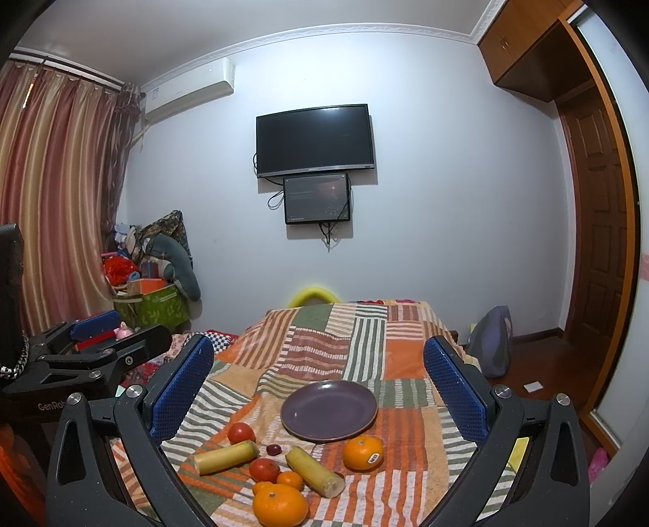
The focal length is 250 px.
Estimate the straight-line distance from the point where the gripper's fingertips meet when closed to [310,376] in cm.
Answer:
53.8

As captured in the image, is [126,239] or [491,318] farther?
[126,239]

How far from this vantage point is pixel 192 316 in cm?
178.5

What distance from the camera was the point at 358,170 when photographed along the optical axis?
1453 millimetres

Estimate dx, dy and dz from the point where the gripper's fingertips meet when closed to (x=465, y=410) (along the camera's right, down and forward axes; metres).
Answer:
(0.057, 0.019, -0.056)

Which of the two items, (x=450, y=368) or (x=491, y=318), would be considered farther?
(x=491, y=318)

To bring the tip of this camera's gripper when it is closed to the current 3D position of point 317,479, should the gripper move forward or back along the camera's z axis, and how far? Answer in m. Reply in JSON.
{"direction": "forward", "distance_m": 0.120}

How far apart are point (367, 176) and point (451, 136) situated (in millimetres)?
671

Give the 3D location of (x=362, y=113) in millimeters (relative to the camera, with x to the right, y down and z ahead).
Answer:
(279, -962, 1318)

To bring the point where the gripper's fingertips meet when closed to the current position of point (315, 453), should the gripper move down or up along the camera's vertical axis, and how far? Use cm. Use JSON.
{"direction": "down", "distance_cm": 26.7}

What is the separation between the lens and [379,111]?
4.465 feet

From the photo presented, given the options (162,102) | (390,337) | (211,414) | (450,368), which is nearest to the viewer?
(450,368)

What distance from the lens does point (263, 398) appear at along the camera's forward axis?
0.495 meters

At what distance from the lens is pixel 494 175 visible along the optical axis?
4.292 ft

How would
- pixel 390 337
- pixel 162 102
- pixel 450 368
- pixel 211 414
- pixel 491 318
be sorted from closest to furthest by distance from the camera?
pixel 450 368, pixel 211 414, pixel 390 337, pixel 491 318, pixel 162 102

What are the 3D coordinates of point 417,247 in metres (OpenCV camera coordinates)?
(0.629, -0.132, 1.476)

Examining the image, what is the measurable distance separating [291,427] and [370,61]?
2020 millimetres

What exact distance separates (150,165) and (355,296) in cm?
196.1

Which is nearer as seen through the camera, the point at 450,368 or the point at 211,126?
the point at 450,368

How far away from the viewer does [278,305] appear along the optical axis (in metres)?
1.667

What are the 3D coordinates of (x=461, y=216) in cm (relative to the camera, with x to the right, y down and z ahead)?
(93.3, -33.9, 139.8)

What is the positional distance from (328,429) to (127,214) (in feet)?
7.645

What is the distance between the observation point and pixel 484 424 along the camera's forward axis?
0.201 feet

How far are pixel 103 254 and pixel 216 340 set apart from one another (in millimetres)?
1330

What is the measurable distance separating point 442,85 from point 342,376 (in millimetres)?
1881

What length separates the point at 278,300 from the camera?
5.449ft

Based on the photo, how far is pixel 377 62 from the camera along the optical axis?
1.284 meters
